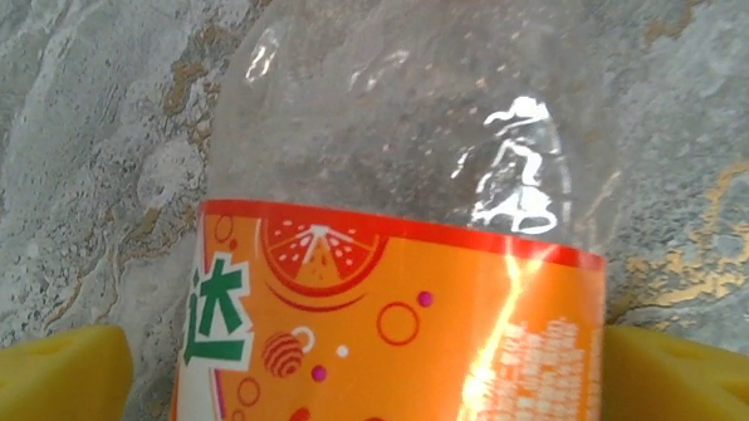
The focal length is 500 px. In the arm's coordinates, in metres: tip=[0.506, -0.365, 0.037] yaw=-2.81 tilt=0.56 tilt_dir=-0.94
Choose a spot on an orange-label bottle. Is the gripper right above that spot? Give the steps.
Orange-label bottle: pixel (356, 341)
Going straight down, the gripper lands at: (359, 354)
Gap right in the image ≈ 0.008 m
Gap up in the image ≈ 0.014 m
Image right, in the arm's axes = (cos(yaw), sin(yaw)) = (cos(-2.81), sin(-2.81)) = (-0.946, -0.326)
Image up, in the arm's axes = (-sin(yaw), cos(yaw)) = (0.326, -0.946)
Move = gap right × image right + gap up × image up = 0.008 × (-0.946, -0.326) + 0.014 × (0.326, -0.946) = (-0.003, -0.016) m
Target = tip + move = (0.506, -0.365) + (-0.003, -0.016) = (0.503, -0.381) m
Distance to move = √((-0.003)² + (-0.016)²) = 0.016 m
Lined up (within 0.02 m)? 0.016 < 0.02, so yes
